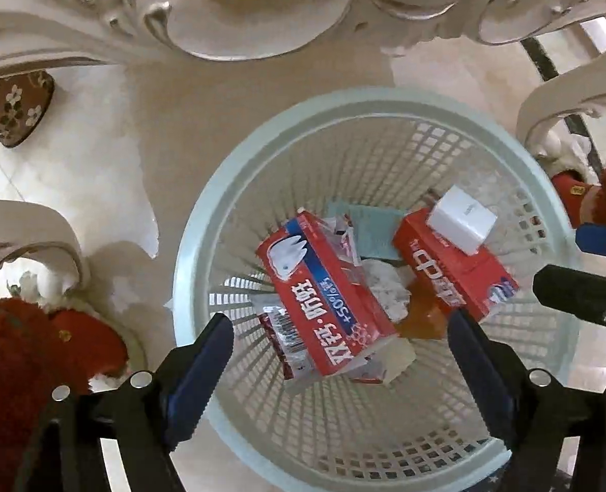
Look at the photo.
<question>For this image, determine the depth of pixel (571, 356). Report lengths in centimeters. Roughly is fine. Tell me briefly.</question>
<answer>The range from the camera to pixel (571, 356) is 14cm.</answer>
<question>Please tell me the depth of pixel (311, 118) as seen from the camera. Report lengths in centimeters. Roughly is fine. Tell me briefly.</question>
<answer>Along the camera's viewing axis, pixel (311, 118) is 16cm out.</answer>
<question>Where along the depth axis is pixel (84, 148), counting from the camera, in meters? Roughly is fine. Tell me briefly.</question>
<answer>The camera is separated from pixel (84, 148) by 0.39m.</answer>
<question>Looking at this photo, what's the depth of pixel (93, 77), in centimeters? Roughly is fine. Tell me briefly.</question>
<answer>Seen from the camera, pixel (93, 77) lies at a depth of 41cm.</answer>
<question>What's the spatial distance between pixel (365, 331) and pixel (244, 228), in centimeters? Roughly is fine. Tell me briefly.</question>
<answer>distance from pixel (365, 331) to pixel (244, 228) is roughly 10cm</answer>
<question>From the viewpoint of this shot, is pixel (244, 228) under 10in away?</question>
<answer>Yes.</answer>
